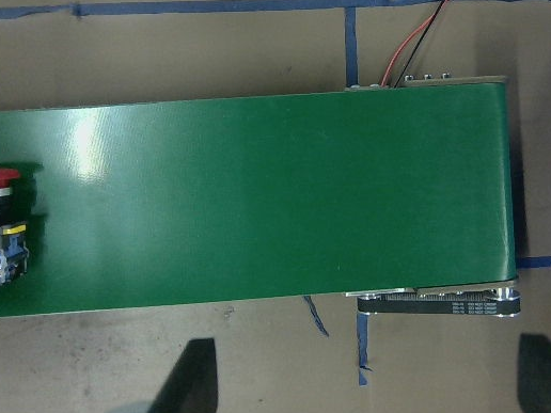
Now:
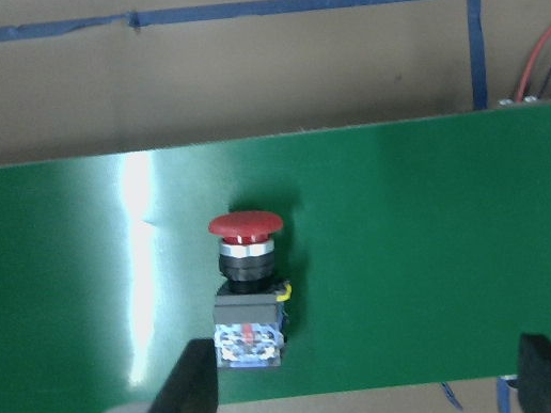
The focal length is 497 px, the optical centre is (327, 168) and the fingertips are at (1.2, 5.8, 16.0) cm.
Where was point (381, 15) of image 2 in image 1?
[277, 19]
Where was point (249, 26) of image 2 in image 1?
[170, 20]
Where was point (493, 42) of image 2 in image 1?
[364, 45]
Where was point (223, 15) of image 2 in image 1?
[150, 11]
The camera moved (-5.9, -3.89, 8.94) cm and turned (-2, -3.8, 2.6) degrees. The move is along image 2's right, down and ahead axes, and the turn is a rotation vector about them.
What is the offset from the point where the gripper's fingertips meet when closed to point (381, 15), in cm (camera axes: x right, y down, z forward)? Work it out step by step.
Same point in image 1: (277, 19)
Lens distortion: small
With the camera's turn undone = (277, 19) rotated by (2, 3.8, -2.6) degrees = (303, 2)
Shift in x = 303 - 381 = -78 px
Pixels from centre = 303 - 327 = -24 px
Depth = (focal length * move right - pixels from centre * move ahead) / shift = (497 * (-5.9) - (-24) * 8.94) / (-78) = (-2932.3 - (-214.56)) / (-78) = -2717.74 / (-78) = 34.8 cm
Right of the camera = (x - centre x) * depth / focal length = (381 - 327) * 34.8 / 497 = 3.8 cm
Down from the camera = (y - centre y) * depth / focal length = (15 - 168) * 34.8 / 497 = -10.7 cm
Offset = (right, down, depth) - fingertips = (3.8, -10.7, 34.8) - (1.2, 5.8, 16.0) = (2.6, -16.5, 18.8) cm
Would closing now pinch that exact spot? no
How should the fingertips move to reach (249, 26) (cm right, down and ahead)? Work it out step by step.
Same point in image 1: (170, 20)
Lens distortion: small
With the camera's turn undone = (170, 20) rotated by (2, 3.8, -2.6) degrees = (197, 10)
Shift in x = 197 - 249 = -52 px
Pixels from centre = 197 - 327 = -130 px
Depth = (focal length * move right - pixels from centre * move ahead) / shift = (497 * (-5.9) - (-130) * 8.94) / (-52) = (-2932.3 - (-1162.2)) / (-52) = -1770.1 / (-52) = 34.0 cm
Right of the camera = (x - centre x) * depth / focal length = (249 - 327) * 34.0 / 497 = -5.3 cm
Down from the camera = (y - centre y) * depth / focal length = (26 - 168) * 34.0 / 497 = -9.7 cm
Offset = (right, down, depth) - fingertips = (-5.3, -9.7, 34.0) - (1.2, 5.8, 16.0) = (-6.5, -15.5, 18.0) cm
Would closing now pinch that exact spot? no
